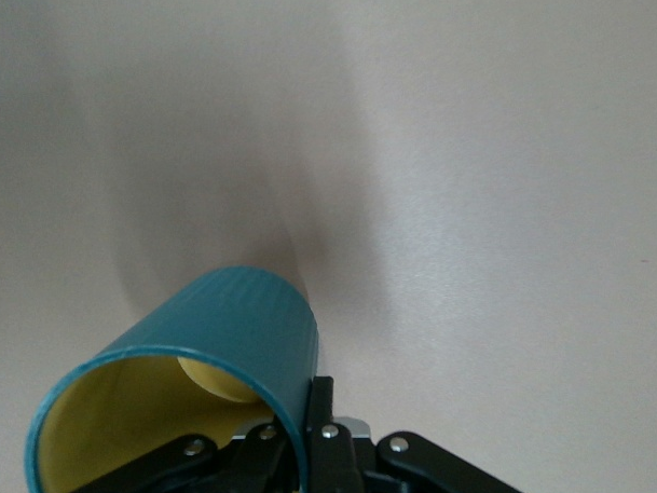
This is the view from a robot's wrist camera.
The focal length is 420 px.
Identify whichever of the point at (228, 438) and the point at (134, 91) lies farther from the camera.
the point at (134, 91)
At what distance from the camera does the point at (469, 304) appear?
approximately 0.219 metres
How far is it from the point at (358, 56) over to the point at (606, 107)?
approximately 0.125 metres
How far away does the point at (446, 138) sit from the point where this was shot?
approximately 0.208 metres
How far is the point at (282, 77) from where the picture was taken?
approximately 0.207 metres
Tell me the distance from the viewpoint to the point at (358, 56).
approximately 0.204 metres
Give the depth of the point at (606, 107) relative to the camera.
approximately 0.203 metres
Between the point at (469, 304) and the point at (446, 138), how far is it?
approximately 0.087 metres
